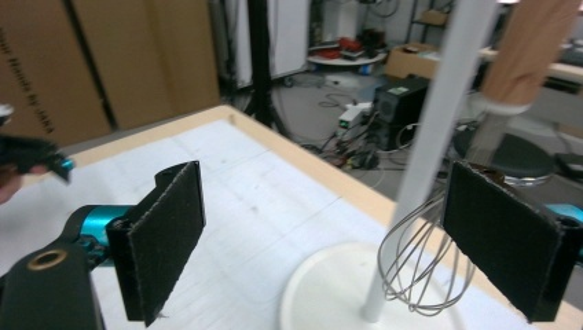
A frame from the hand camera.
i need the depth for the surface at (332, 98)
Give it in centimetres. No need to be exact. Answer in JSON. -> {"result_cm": 243}
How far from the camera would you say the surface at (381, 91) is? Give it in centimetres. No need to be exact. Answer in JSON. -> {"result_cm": 168}
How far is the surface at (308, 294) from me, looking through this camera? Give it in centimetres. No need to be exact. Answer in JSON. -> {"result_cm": 36}
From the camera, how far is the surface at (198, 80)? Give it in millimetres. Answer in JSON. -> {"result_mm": 2076}
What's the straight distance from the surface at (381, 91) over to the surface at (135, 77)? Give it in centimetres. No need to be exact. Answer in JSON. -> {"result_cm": 146}
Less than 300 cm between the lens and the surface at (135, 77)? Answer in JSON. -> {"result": true}
